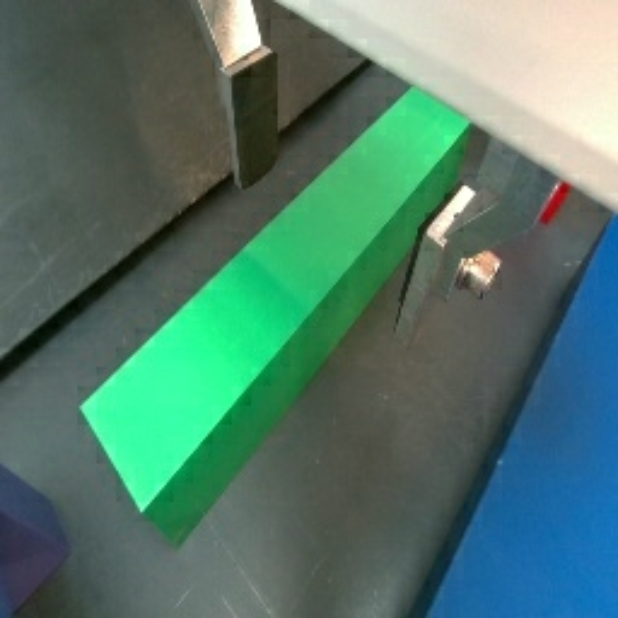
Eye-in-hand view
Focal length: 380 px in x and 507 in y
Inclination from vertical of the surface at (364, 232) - 89 degrees
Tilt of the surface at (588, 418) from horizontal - 0 degrees
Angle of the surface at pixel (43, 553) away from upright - 1 degree
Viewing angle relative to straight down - 37 degrees
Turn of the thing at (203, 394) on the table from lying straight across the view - 48 degrees
